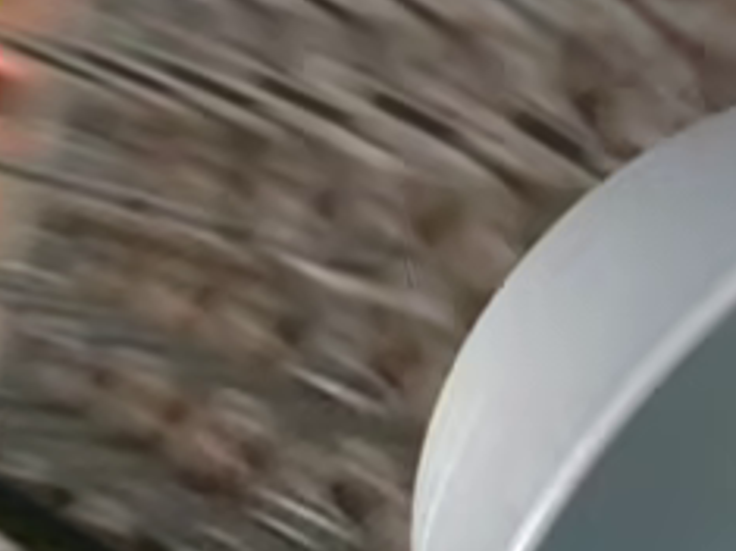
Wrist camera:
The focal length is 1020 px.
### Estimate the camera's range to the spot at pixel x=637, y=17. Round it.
Roughly 34 cm.

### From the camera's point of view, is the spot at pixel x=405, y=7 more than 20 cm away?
Yes.

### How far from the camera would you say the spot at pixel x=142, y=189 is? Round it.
Roughly 48 cm.

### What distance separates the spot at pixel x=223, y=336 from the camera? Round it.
Roughly 43 cm.

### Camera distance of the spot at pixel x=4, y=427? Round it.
Roughly 49 cm.

